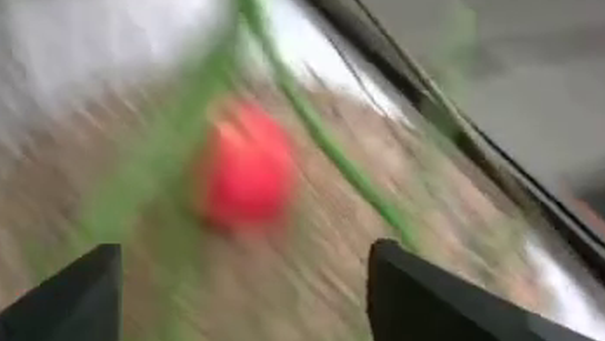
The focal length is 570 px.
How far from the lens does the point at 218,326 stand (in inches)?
12.29

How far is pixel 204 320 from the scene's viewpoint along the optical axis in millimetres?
313

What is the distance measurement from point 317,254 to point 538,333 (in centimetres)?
29.5

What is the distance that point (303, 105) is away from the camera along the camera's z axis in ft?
1.573

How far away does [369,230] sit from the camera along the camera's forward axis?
1.293ft

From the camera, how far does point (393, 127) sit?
48.4 cm

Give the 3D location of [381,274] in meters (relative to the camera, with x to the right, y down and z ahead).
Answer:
(0.013, 0.018, 0.102)

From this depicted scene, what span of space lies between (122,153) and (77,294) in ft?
1.081

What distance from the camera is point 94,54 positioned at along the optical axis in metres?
0.476

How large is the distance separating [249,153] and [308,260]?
0.274 feet

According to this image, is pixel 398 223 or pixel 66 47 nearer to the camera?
pixel 398 223

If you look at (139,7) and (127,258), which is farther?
(139,7)

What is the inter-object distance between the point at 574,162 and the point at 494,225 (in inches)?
66.00

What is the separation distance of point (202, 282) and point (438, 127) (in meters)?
0.259

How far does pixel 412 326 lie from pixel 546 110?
7.230 ft

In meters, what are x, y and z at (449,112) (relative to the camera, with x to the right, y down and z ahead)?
(0.121, -0.049, 0.512)

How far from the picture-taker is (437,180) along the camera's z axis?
44.8cm

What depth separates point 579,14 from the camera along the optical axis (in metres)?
2.721

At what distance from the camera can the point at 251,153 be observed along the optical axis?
0.323 metres

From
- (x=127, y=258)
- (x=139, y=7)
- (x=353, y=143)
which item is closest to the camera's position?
(x=127, y=258)

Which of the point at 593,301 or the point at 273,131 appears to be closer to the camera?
the point at 273,131

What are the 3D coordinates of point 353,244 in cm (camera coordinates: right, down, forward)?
(3.2, 4.8, 38.1)

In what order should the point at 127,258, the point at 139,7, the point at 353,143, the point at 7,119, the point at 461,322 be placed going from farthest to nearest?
1. the point at 139,7
2. the point at 353,143
3. the point at 7,119
4. the point at 127,258
5. the point at 461,322
